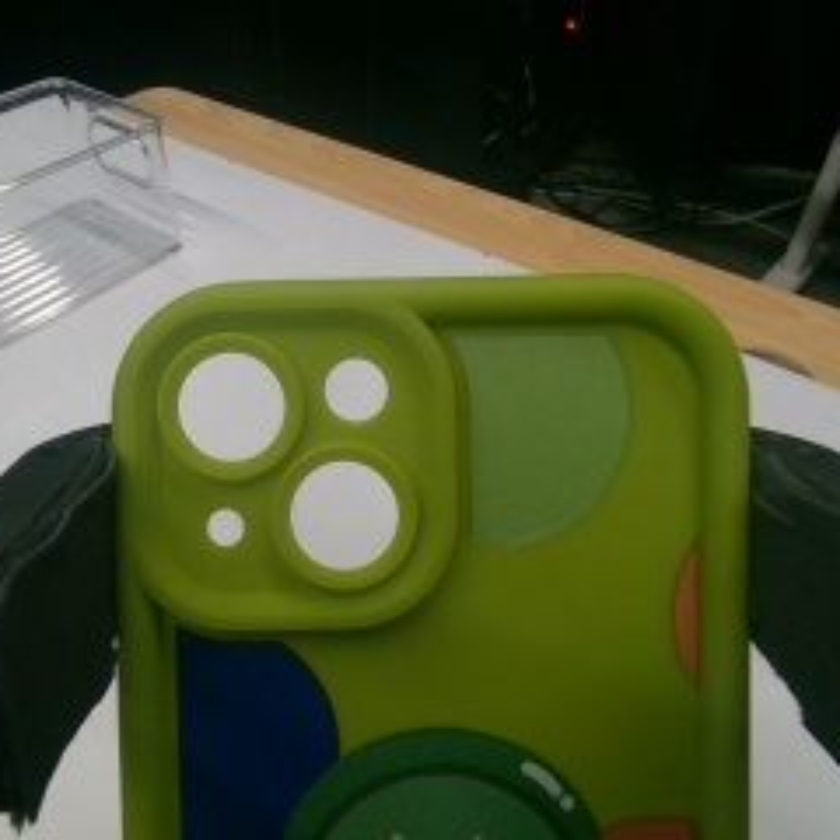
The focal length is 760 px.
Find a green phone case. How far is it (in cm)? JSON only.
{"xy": [439, 638], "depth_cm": 8.4}
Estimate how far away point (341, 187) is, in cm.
52.5
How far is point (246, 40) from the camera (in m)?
1.412
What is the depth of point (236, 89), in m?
1.447
